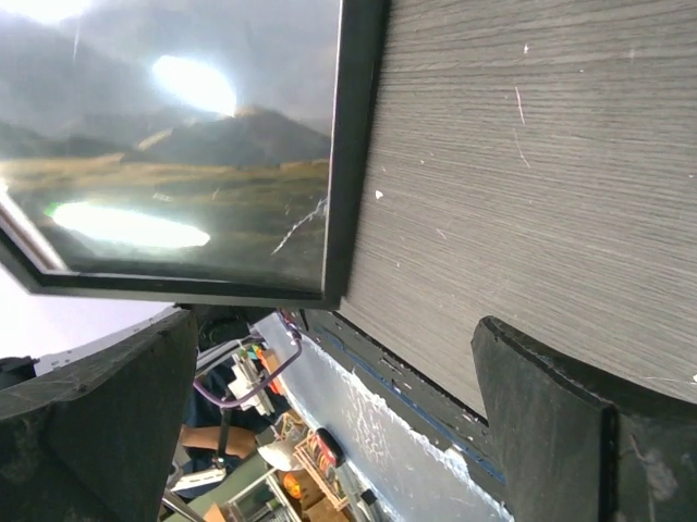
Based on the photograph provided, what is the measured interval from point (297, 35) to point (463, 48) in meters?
0.098

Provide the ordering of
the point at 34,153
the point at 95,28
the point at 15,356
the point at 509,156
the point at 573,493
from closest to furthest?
1. the point at 573,493
2. the point at 509,156
3. the point at 95,28
4. the point at 34,153
5. the point at 15,356

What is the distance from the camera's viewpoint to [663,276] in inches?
7.74

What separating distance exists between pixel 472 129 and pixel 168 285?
369 mm

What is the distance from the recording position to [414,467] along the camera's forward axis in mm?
615

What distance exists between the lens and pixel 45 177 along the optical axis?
375 mm

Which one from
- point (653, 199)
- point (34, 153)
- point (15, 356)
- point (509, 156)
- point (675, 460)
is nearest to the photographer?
point (675, 460)

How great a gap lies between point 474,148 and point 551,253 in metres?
0.068

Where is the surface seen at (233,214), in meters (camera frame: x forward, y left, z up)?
(0.406, 0.099, 0.040)

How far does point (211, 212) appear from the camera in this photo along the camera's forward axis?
0.406 metres

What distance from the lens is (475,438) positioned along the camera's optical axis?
0.426 meters

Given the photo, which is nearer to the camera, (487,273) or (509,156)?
(509,156)

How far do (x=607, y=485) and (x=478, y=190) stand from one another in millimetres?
206

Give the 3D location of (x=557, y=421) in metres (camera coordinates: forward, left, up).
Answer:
(0.091, -0.041, -0.031)

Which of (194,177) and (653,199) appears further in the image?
(194,177)

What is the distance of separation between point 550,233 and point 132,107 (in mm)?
276

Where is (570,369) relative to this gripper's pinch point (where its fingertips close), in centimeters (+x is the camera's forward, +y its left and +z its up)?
(-5.3, -5.0, -0.2)

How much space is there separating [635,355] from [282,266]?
1.048 feet

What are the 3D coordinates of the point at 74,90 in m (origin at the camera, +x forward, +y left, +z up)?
(0.307, 0.181, 0.112)

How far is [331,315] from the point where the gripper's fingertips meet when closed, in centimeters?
44.6

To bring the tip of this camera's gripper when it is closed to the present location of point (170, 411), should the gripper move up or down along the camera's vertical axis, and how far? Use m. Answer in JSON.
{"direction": "down", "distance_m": 0.020}

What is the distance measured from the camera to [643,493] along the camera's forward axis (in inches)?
2.59

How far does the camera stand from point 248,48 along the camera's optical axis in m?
0.277

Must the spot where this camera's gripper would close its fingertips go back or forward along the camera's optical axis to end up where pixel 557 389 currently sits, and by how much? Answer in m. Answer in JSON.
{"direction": "back", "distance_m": 0.058}

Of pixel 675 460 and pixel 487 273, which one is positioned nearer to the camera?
pixel 675 460

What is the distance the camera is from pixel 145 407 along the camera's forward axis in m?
0.108

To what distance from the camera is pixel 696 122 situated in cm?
15.9
